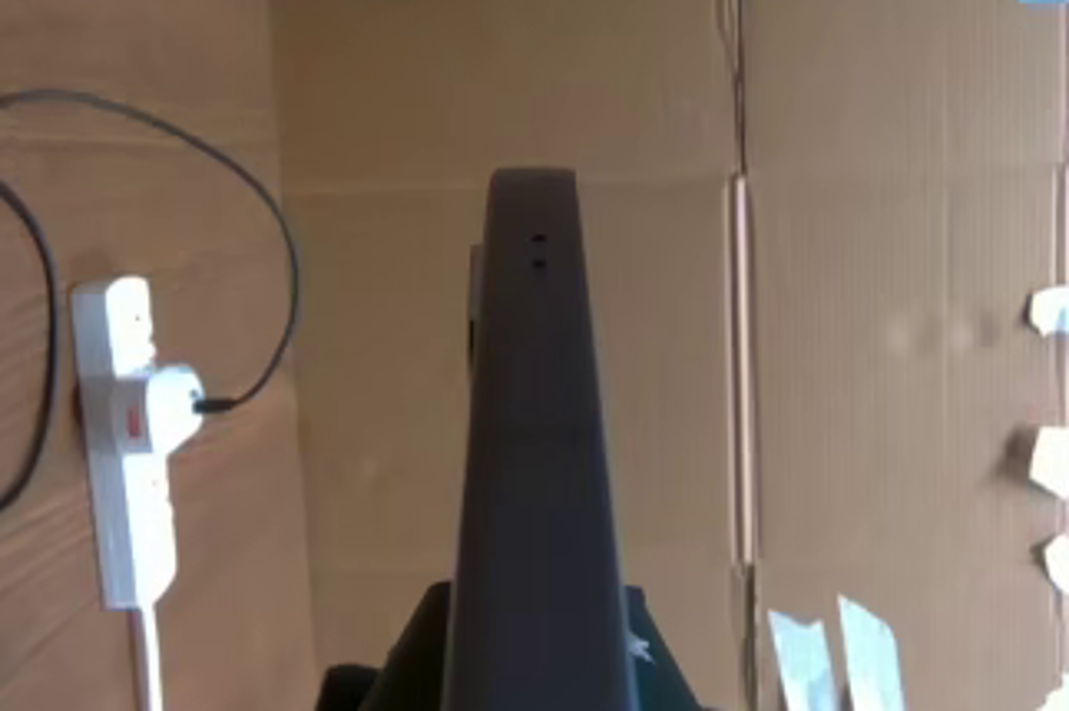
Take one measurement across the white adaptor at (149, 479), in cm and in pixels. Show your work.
Physical span ≈ 20.8 cm
Edge pixels: (127, 276), (162, 591)
Apparent span = √((162 − 127)² + (591 − 276)²) = 317 px
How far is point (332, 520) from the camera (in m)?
1.082
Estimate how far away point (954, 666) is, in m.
1.040
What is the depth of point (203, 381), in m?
0.843
